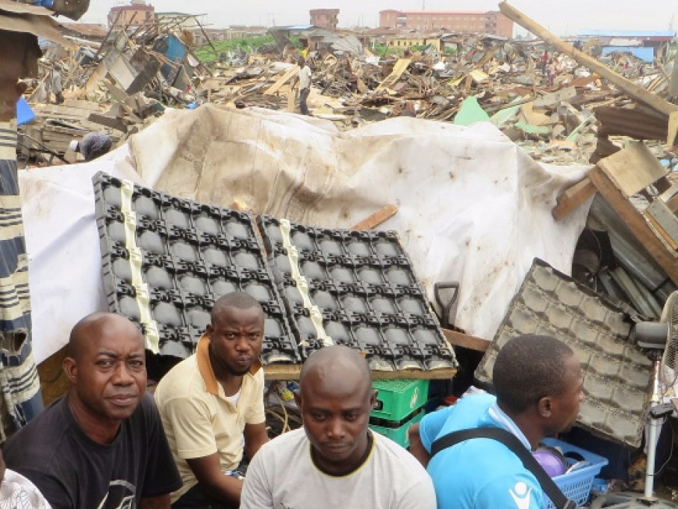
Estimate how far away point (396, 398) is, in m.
5.31
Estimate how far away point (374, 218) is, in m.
6.51
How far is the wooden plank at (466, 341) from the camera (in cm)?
598.0
